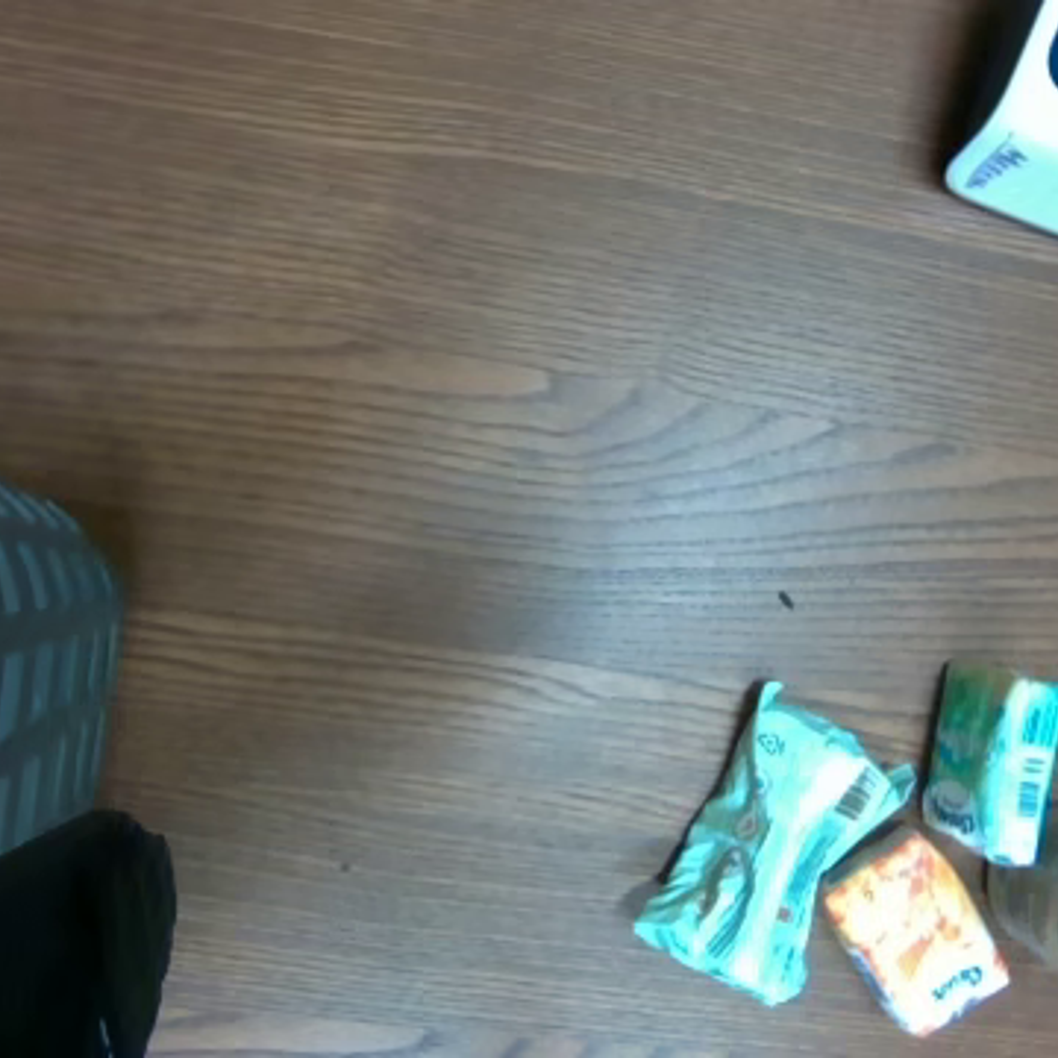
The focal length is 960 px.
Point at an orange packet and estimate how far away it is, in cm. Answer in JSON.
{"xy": [900, 912], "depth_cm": 40.4}
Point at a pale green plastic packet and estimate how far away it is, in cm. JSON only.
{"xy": [803, 797], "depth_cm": 39.5}
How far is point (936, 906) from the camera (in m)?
0.405
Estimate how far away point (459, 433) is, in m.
0.407
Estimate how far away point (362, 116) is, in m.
0.403
